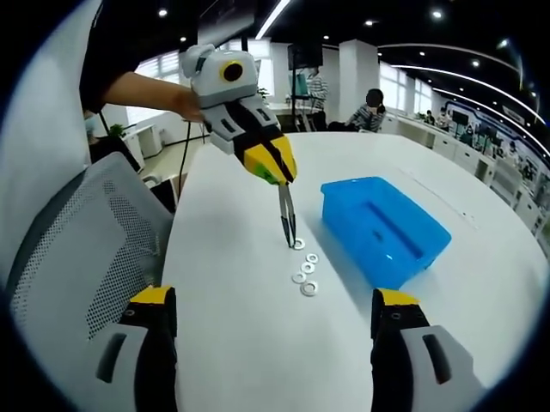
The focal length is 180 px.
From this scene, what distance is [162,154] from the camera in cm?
334.0

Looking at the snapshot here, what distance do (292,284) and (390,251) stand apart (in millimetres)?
138

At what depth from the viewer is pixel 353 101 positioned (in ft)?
11.159

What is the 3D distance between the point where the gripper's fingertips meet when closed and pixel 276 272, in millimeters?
70

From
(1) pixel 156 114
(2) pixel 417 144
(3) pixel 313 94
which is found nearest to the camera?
(2) pixel 417 144

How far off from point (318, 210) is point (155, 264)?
10.76 inches

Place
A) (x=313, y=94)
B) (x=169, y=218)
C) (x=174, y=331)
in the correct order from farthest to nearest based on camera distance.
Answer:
(x=313, y=94), (x=169, y=218), (x=174, y=331)

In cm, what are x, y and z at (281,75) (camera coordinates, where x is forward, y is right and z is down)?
(352.9, 13.2, -323.6)

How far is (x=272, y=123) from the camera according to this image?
0.187 m

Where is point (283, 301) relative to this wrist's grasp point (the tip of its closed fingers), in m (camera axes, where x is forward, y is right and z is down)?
(0.040, 0.003, 0.030)

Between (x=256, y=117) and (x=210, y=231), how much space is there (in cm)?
16.9

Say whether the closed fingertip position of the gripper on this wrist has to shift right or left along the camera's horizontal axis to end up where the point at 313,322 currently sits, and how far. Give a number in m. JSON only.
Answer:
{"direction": "right", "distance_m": 0.031}

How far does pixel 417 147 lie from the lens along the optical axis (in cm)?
71.5

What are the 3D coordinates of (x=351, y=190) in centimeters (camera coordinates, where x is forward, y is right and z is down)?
(26.3, 11.7, -3.0)

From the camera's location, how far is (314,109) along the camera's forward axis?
6.858 ft

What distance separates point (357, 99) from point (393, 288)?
4.476m

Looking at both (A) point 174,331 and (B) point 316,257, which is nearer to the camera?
(A) point 174,331

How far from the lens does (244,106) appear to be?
0.190m

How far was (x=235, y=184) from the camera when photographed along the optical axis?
36.5 cm

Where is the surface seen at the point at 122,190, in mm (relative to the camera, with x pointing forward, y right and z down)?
(204, -235, -30)

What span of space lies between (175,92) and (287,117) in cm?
252.9

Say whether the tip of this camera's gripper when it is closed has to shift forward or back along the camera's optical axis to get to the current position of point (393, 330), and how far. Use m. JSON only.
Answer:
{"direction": "back", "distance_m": 0.071}

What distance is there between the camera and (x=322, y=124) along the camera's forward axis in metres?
2.294

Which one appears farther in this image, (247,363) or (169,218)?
(169,218)

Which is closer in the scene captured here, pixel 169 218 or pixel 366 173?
pixel 169 218

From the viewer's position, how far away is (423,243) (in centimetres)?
18.8

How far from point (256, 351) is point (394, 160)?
630 millimetres
